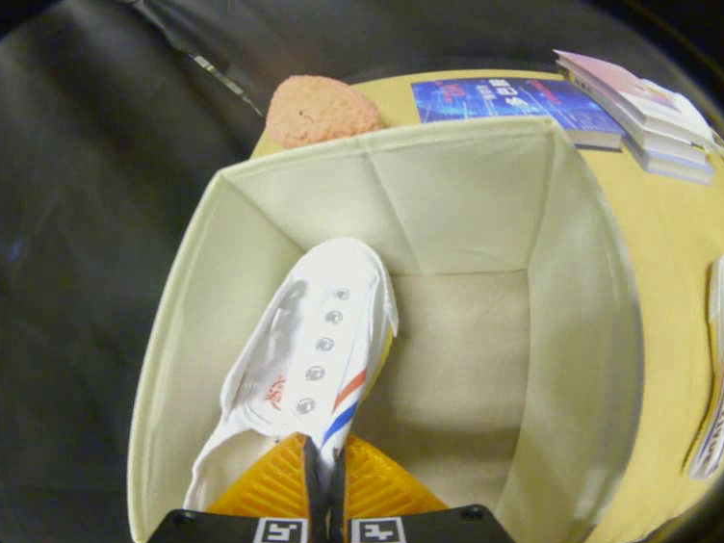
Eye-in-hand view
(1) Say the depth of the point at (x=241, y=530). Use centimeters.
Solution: 4.8 cm
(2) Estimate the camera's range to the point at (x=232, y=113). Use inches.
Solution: 23.2 in
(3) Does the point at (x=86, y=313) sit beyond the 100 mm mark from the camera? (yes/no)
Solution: Yes
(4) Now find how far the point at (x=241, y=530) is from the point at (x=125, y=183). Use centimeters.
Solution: 54.2 cm
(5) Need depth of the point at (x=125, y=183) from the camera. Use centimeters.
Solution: 38.6 cm
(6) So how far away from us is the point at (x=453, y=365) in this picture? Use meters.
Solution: 0.210 m
